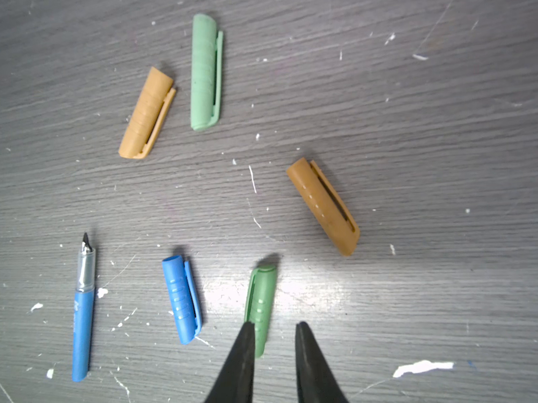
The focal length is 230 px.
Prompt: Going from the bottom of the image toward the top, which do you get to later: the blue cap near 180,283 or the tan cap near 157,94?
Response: the tan cap

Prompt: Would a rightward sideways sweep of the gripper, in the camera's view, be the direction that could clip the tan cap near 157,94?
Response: no

